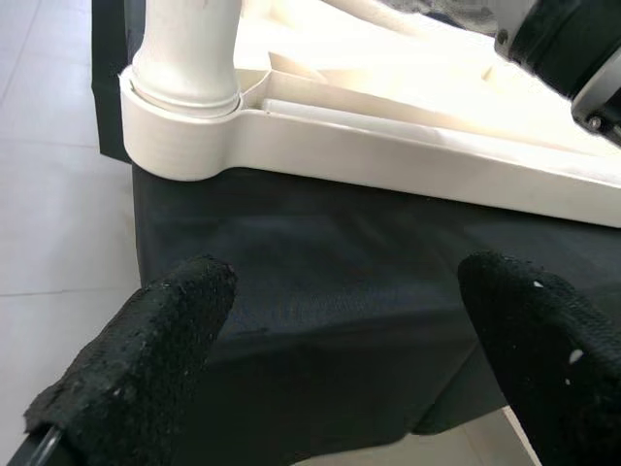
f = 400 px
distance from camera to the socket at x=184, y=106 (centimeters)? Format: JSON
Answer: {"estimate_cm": 20.0}
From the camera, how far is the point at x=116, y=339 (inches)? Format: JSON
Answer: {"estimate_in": 2.5}
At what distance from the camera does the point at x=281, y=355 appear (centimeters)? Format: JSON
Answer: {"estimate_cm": 18.9}
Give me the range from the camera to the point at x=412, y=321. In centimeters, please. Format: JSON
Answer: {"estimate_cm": 21.5}
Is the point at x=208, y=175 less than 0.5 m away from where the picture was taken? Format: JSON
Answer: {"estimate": true}
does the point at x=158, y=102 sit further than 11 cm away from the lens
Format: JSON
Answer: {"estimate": true}
